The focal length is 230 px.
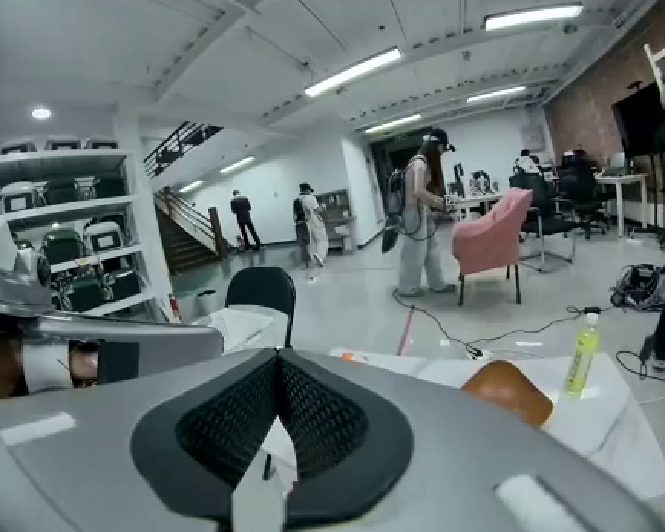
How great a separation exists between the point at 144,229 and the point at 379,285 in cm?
261.9

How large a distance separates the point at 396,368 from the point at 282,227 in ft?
16.030

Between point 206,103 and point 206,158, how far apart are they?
232.9cm

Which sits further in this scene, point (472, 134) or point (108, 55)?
point (472, 134)

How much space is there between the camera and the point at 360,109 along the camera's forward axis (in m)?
4.270

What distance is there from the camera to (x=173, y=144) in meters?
4.849

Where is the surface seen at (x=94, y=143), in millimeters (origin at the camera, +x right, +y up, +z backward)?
(-1996, 1020, -1144)

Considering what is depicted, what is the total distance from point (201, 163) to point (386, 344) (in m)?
5.409

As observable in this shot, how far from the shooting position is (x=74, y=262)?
3.277 feet

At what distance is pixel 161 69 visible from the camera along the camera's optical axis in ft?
4.917

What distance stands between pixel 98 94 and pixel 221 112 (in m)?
1.785

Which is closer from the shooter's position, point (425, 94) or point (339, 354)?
point (339, 354)

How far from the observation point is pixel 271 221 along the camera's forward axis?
5377 millimetres

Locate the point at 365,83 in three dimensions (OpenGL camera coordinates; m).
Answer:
(0.682, 2.943, -3.189)

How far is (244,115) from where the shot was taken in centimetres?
313.3

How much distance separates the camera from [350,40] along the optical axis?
200.2 centimetres

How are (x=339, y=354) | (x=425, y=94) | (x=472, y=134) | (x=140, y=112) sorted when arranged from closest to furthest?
(x=339, y=354), (x=140, y=112), (x=425, y=94), (x=472, y=134)

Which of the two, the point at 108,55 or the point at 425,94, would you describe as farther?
the point at 425,94

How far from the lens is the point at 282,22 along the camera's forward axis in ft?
4.869

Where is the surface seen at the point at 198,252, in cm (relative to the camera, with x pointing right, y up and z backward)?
(-290.3, 24.9, -449.6)

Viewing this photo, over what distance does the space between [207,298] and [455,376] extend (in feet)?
8.486

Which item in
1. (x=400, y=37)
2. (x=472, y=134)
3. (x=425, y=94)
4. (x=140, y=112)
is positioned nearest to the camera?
(x=140, y=112)

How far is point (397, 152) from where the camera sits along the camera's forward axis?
17.945 ft
